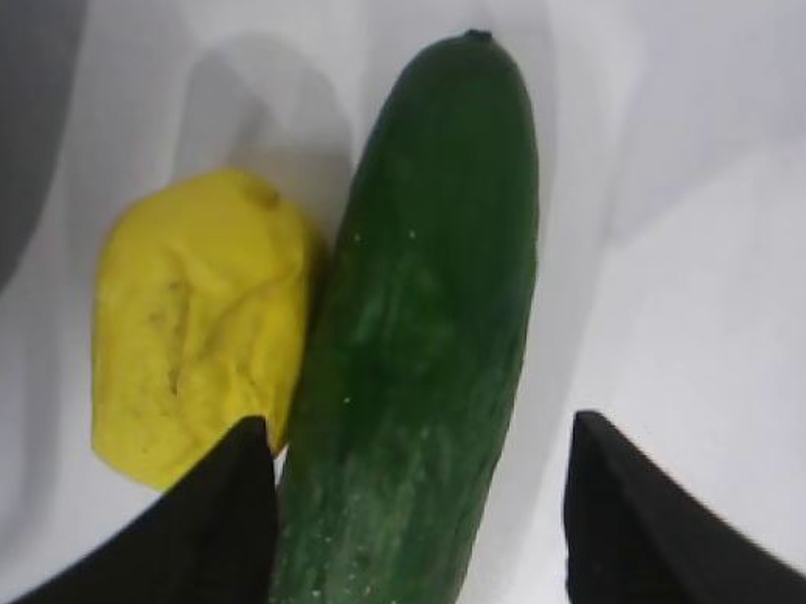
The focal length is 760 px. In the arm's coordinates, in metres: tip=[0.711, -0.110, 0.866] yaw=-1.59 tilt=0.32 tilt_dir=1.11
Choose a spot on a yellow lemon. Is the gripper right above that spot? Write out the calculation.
Yellow lemon: at (211, 261)
Spot straight below the gripper: (462, 382)
Gap right in the picture ≈ -0.056 m
Gap up in the picture ≈ 0.021 m
Picture right, in the arm's axes = (cos(yaw), sin(yaw)) = (cos(-1.59), sin(-1.59)) = (-0.019, -1.000)
Picture up, in the arm's axes = (-sin(yaw), cos(yaw)) = (1.000, -0.019)
Move = gap right · picture right + gap up · picture up = -0.056 · (-0.019, -1.000) + 0.021 · (1.000, -0.019) = (0.022, 0.056) m
New position = tip + move = (0.711, -0.110) + (0.022, 0.056) = (0.733, -0.054) m
Distance to move = √(0.022² + 0.056²) = 0.060 m
Lined up (within 0.02 m)? 0.060 ≥ 0.02, so no
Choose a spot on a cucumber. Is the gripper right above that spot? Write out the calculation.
Cucumber: at (415, 350)
Spot straight below the gripper: (462, 382)
Gap right in the picture ≈ -0.009 m
Gap up in the picture ≈ 0.007 m
Picture right, in the arm's axes = (cos(yaw), sin(yaw)) = (cos(-1.59), sin(-1.59)) = (-0.019, -1.000)
Picture up, in the arm's axes = (-sin(yaw), cos(yaw)) = (1.000, -0.019)
Move = gap right · picture right + gap up · picture up = -0.009 · (-0.019, -1.000) + 0.007 · (1.000, -0.019) = (0.007, 0.009) m
New position = tip + move = (0.711, -0.110) + (0.007, 0.009) = (0.718, -0.101) m
Distance to move = √(0.007² + 0.009²) = 0.011 m
Lined up (within 0.02 m)? 0.011 < 0.02, so yes
